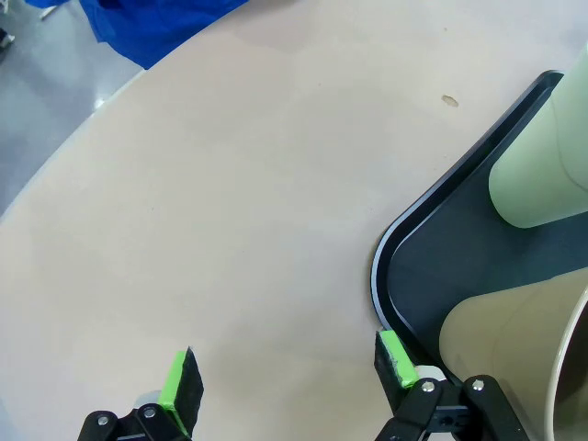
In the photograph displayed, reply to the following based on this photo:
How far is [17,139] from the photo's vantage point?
4.259 ft

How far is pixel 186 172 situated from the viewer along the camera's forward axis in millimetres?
267

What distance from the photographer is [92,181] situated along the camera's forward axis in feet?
0.909

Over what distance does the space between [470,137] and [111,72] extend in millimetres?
1570

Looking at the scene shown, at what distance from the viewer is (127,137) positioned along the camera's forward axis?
282 mm

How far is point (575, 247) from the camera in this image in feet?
0.700

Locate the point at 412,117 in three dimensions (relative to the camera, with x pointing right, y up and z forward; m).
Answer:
(0.103, 0.092, 0.256)

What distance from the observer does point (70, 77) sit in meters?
1.319

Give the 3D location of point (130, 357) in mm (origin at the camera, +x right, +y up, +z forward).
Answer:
(-129, -107, 239)

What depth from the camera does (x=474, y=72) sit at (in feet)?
0.852

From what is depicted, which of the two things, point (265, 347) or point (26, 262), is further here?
point (26, 262)

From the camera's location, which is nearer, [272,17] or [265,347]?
[265,347]

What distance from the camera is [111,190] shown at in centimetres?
27.2

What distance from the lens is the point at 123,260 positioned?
0.843ft

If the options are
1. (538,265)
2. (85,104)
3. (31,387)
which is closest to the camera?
(538,265)

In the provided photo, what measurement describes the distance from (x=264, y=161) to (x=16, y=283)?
0.289 m

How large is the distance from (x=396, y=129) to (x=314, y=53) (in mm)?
105

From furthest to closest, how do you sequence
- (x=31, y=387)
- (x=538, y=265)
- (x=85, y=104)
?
(x=85, y=104), (x=31, y=387), (x=538, y=265)

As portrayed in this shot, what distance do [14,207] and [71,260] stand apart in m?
0.122

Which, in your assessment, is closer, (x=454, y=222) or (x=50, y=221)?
(x=454, y=222)

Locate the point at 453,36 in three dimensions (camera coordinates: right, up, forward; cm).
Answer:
(16.7, 19.4, 27.0)

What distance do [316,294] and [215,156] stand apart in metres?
0.137

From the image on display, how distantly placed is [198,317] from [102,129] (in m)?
0.210
